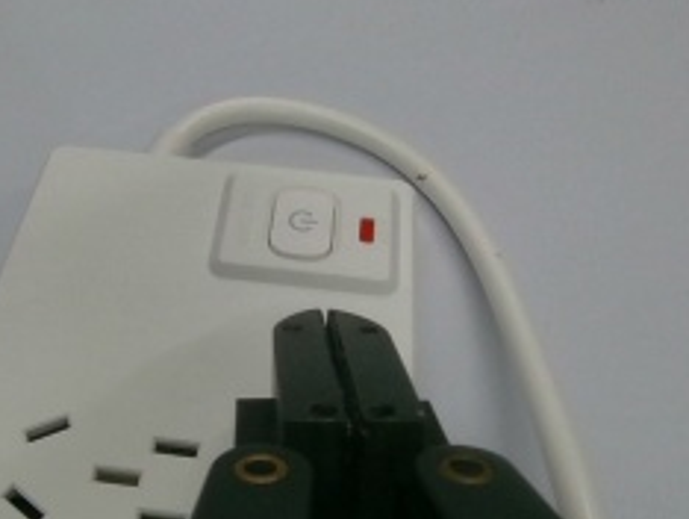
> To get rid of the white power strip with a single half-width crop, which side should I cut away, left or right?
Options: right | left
left
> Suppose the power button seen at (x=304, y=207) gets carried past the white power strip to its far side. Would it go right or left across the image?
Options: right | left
left
